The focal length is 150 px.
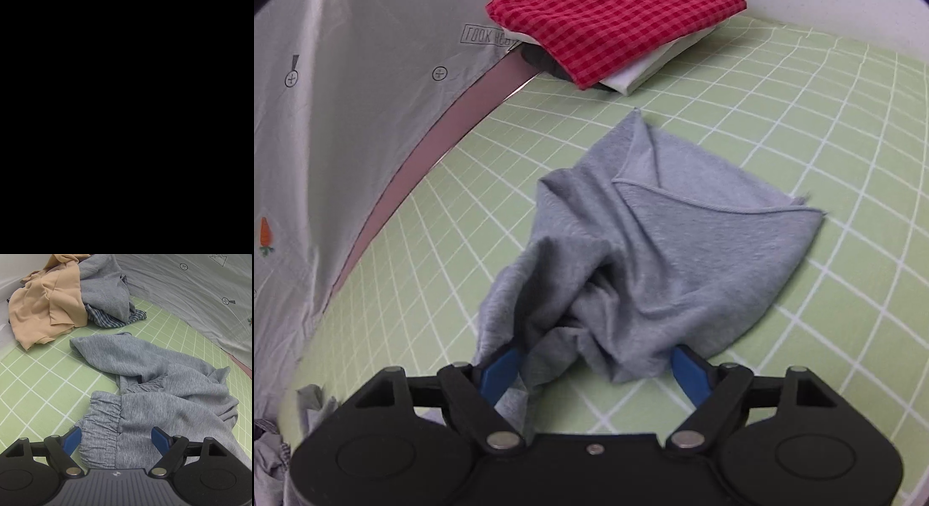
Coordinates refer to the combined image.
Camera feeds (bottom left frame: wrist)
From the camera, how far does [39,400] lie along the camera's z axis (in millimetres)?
183

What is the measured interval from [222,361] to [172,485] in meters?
0.487

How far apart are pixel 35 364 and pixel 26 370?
0.78 inches

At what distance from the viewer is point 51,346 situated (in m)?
0.247

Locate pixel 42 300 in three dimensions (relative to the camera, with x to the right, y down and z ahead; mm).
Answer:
(-166, -170, 229)

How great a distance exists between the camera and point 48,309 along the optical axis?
0.803 ft

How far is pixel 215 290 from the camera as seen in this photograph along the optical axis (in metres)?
0.361

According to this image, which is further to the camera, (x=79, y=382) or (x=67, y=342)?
(x=67, y=342)

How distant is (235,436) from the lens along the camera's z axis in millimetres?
240

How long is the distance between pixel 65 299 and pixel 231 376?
502 millimetres

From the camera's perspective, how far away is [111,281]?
301 mm

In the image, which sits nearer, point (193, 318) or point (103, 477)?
point (103, 477)

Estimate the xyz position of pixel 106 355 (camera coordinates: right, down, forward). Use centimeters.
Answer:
(-3.1, -4.1, 23.5)

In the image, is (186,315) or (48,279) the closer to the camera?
(48,279)

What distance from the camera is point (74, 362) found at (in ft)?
0.785

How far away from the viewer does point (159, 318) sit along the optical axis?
437 millimetres

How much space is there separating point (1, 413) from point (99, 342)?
192 mm
